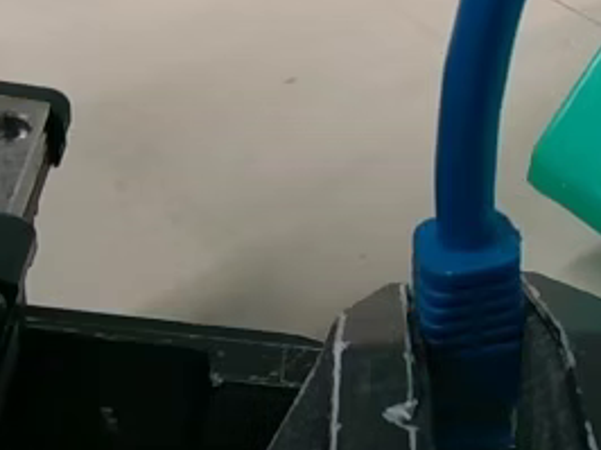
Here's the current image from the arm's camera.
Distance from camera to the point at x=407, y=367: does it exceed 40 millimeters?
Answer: yes
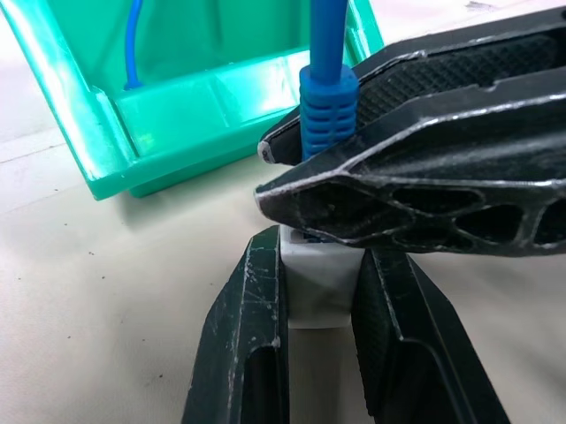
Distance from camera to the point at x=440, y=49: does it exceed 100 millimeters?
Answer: no
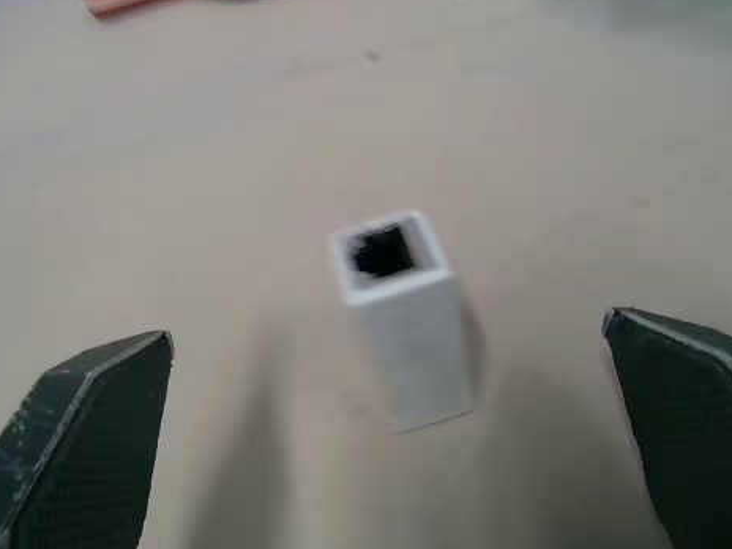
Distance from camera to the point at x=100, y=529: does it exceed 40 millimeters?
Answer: yes
